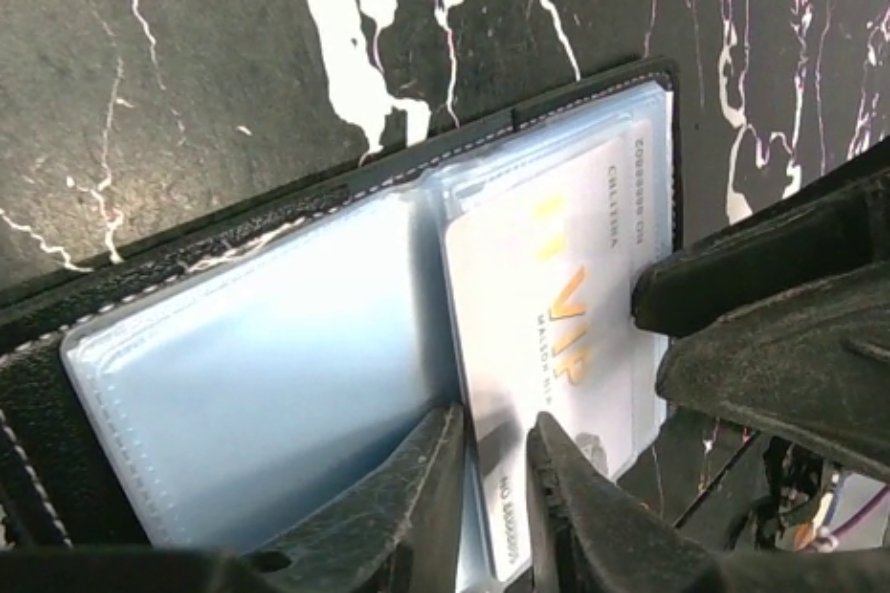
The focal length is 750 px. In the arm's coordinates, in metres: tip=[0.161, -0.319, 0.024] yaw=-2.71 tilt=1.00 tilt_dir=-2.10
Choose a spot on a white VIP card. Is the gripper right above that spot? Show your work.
White VIP card: at (546, 257)
Spot straight below the gripper: (488, 427)
Offset right in the image ≈ 0.016 m
Offset up in the image ≈ 0.032 m
Image right, in the arm's axes = (cos(yaw), sin(yaw)) = (cos(-2.71), sin(-2.71)) = (-0.908, -0.418)
Image up, in the arm's axes = (-sin(yaw), cos(yaw)) = (0.418, -0.908)
Move = offset right × image right + offset up × image up = 0.016 × (-0.908, -0.418) + 0.032 × (0.418, -0.908) = (-0.001, -0.036) m
Goal = tip + move = (0.161, -0.319) + (-0.001, -0.036) = (0.160, -0.355) m
Length of the move = √((-0.001)² + (-0.036)²) = 0.036 m
Lined up (within 0.02 m)? 0.036 ≥ 0.02, so no
